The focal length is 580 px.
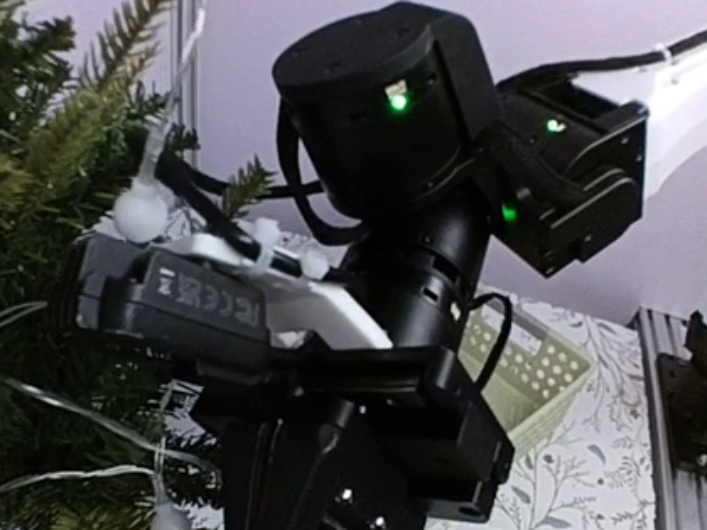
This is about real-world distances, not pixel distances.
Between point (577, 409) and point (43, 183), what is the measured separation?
56.2cm

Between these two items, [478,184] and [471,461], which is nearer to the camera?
[471,461]

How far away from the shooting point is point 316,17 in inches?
29.10

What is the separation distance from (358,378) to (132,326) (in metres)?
0.074

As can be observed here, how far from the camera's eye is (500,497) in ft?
1.530

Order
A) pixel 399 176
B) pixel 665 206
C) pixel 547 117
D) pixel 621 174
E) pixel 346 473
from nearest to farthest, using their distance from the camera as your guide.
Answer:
1. pixel 346 473
2. pixel 399 176
3. pixel 621 174
4. pixel 547 117
5. pixel 665 206

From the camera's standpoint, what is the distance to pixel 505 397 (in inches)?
22.76

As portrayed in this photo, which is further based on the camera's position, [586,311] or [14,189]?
[586,311]

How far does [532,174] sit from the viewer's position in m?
0.216

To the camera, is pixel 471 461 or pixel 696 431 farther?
pixel 696 431

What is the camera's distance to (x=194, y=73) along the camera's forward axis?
833 millimetres

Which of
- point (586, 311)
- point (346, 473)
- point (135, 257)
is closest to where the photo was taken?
point (135, 257)

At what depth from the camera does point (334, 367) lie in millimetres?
174

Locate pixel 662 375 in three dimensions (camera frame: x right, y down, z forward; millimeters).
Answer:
(384, 128, 634)

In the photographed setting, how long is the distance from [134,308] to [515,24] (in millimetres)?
676

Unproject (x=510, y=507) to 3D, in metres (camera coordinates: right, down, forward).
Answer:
(0.140, 0.207, 0.458)

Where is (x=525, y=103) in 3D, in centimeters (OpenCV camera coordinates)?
(8.1, -7.6, 25.8)

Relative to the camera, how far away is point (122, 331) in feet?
0.376

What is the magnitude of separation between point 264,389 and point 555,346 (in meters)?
0.430

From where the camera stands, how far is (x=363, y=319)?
0.168 m

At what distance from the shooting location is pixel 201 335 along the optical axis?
13.0 centimetres

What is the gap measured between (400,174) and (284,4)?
65.0 centimetres

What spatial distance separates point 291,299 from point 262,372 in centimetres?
2.5
